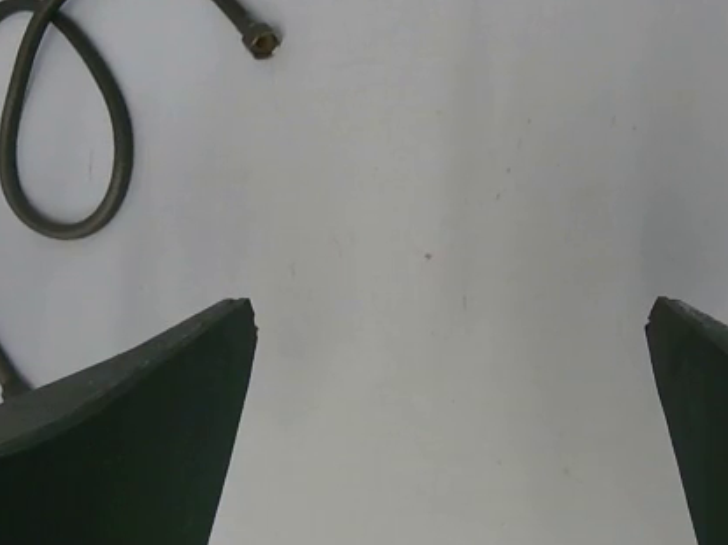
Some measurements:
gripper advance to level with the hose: 32.3cm
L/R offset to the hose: Left: 13.4cm
